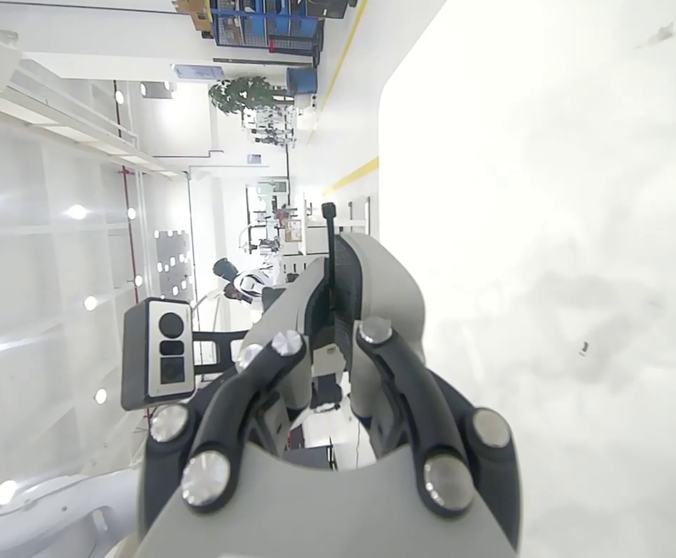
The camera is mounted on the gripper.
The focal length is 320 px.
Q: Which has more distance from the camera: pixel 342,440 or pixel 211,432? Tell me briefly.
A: Pixel 342,440, by depth.
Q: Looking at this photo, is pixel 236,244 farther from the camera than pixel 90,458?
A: yes
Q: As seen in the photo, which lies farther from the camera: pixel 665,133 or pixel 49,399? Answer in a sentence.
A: Pixel 49,399 is further.
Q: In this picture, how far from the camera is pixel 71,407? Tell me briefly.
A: Somewhere near 4.76 m.
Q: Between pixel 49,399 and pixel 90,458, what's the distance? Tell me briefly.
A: 1.15 m
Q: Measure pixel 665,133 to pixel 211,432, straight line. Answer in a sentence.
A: I get 0.27 m.
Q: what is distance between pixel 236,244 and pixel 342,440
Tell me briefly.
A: Approximately 4.49 m.
